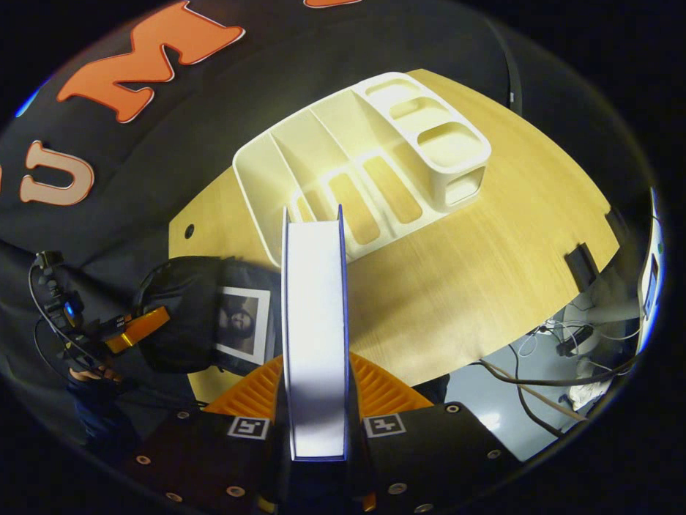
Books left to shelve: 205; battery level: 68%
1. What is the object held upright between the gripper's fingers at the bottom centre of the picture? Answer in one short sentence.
It is a book with a blue cover, seen from the edge of its white pages.
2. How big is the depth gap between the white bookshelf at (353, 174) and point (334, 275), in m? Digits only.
0.303
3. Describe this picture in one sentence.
A gripper with orange fingers holds a book in front of a light wooden table, where a cream-white organizer with several compartments sits near a black bag, with large orange letters on a dark surface behind.
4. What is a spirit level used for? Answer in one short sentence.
It is used to check whether a surface is perfectly horizontal or vertical.
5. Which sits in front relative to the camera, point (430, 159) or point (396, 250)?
point (430, 159)
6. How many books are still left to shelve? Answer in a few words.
205 books
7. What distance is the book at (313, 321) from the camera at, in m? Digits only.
0.117
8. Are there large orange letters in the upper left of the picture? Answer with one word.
Yes
